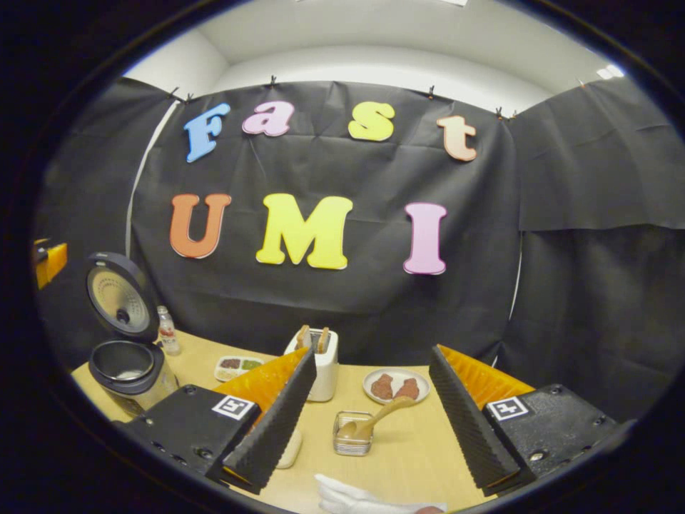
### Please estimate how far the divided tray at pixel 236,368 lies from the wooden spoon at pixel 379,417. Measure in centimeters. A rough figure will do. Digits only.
50

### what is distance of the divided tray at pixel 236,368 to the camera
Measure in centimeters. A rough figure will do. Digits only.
59

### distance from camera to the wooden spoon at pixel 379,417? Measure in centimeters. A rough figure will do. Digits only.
29

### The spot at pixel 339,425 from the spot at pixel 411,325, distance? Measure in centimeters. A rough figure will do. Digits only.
54

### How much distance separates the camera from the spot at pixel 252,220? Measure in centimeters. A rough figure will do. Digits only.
86

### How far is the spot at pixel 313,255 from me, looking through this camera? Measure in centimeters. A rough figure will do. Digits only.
86

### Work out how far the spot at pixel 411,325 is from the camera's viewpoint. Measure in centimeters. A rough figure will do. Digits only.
83

